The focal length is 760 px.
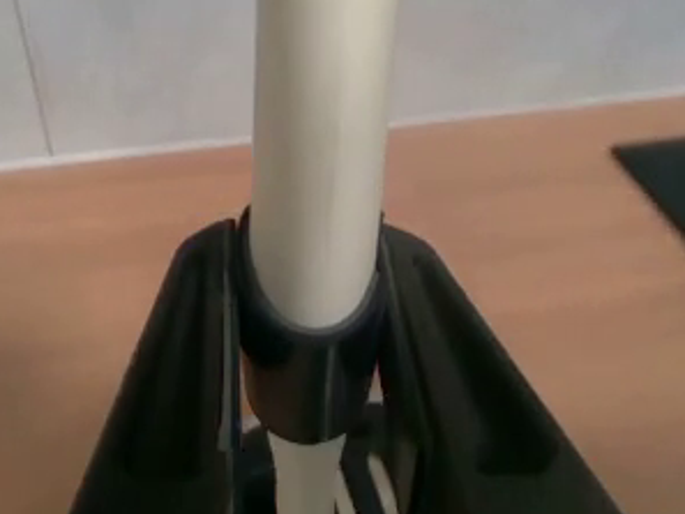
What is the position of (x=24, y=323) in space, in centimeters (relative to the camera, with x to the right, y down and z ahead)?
(-22.5, 4.7, 50.3)

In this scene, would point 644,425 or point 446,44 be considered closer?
point 644,425

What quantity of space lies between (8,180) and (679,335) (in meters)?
0.547

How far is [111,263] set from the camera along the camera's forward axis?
1.826 feet

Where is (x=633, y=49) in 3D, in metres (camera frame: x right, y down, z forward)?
(0.285, -0.206, 0.788)

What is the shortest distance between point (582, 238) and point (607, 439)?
199 mm

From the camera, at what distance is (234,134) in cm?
69.7

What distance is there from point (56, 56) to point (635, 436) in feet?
1.712

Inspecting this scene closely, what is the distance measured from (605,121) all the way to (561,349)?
0.325m

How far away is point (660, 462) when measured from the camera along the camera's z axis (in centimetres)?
49.9

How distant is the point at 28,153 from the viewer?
2.140 feet

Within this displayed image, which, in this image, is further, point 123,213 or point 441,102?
point 441,102

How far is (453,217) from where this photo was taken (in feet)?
2.131

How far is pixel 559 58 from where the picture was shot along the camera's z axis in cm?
76.6

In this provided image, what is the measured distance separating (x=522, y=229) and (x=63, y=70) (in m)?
0.409

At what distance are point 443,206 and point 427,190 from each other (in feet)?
0.082

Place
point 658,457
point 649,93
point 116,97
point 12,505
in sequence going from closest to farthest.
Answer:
point 12,505
point 658,457
point 116,97
point 649,93

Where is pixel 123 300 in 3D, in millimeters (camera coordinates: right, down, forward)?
(-161, 32, 532)

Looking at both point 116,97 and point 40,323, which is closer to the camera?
point 40,323

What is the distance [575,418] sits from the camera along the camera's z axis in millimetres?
515

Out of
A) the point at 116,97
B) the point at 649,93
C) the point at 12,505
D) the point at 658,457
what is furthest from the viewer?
the point at 649,93

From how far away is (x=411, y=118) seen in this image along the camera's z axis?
749 mm

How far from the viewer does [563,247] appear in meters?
0.641
